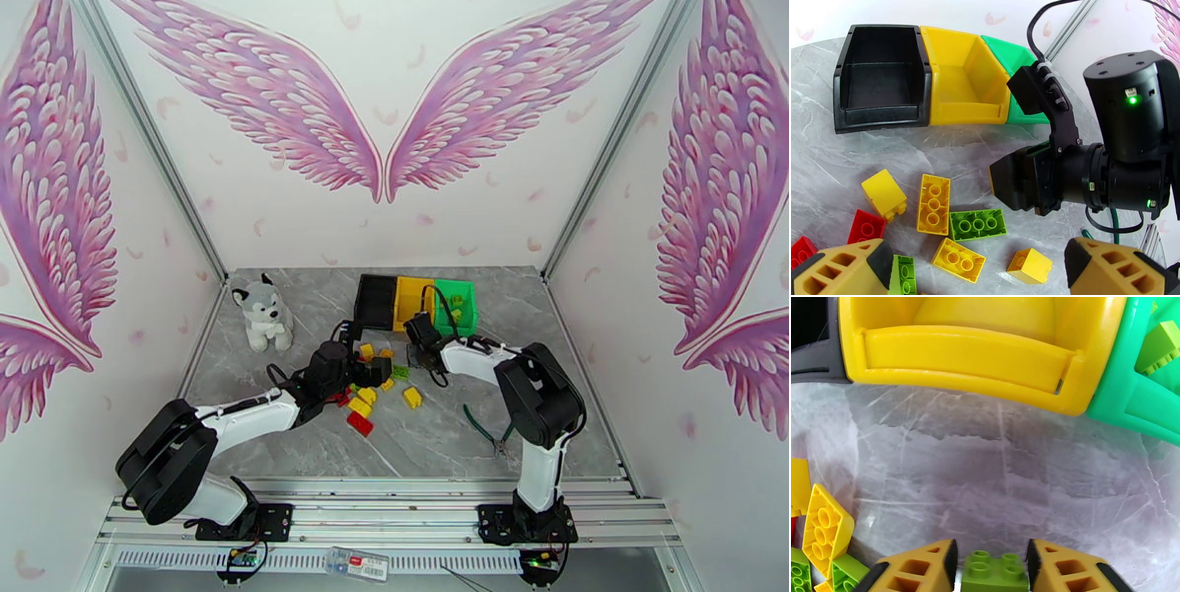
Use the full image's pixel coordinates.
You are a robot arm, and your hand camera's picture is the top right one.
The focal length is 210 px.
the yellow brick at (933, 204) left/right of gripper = left
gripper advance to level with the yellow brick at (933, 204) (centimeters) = 10.4
